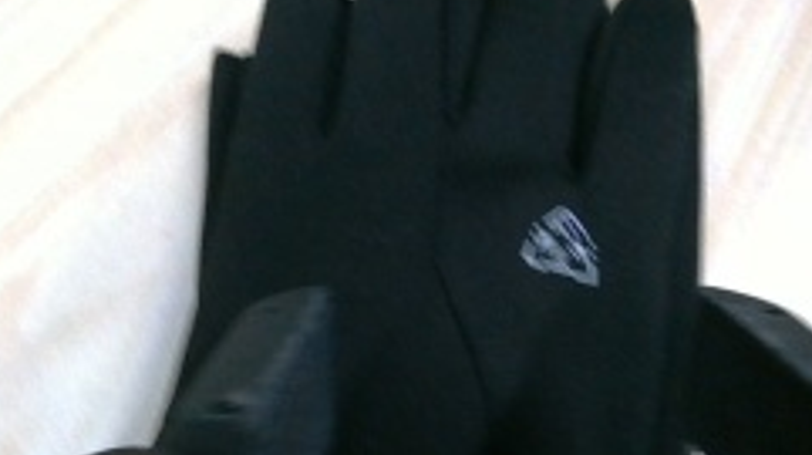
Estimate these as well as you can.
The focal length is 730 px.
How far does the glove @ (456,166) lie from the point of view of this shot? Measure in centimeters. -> I'd say 14.8 centimeters.
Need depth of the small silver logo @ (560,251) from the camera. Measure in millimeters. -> It's about 142 millimeters away.
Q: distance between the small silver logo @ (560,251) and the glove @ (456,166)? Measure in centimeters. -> Approximately 2.7 centimeters.
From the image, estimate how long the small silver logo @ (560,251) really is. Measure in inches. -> I'd say 0.7 inches.
